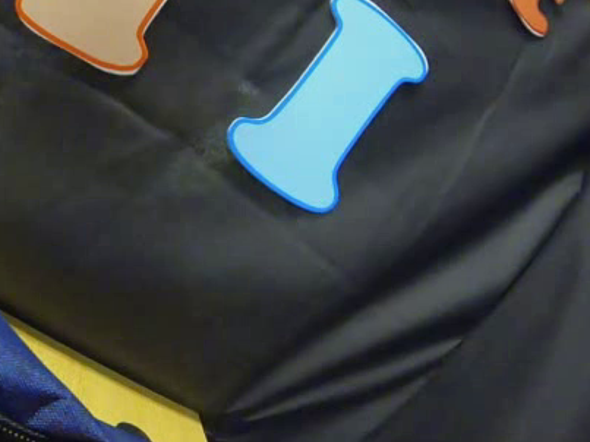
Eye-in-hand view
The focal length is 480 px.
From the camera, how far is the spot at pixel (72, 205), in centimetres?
approx. 47.2 cm
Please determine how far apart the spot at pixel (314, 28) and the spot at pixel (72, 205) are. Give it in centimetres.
approx. 36.9 cm
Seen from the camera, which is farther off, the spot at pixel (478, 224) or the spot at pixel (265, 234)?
the spot at pixel (478, 224)
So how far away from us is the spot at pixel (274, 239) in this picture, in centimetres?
approx. 57.5 cm
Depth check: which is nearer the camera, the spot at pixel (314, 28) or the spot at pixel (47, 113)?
the spot at pixel (47, 113)
